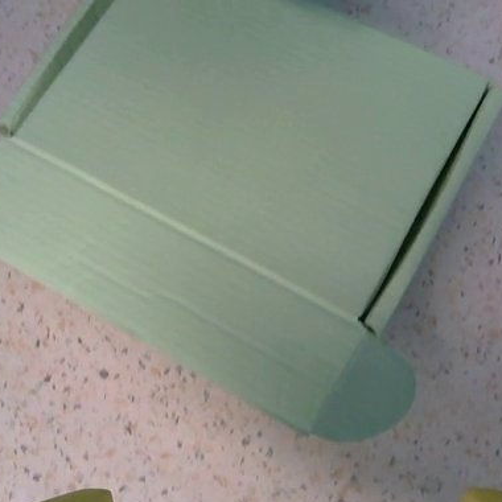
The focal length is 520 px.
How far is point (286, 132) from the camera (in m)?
0.18
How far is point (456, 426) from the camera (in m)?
0.20
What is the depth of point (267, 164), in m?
0.18
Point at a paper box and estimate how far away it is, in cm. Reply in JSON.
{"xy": [230, 175], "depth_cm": 18.0}
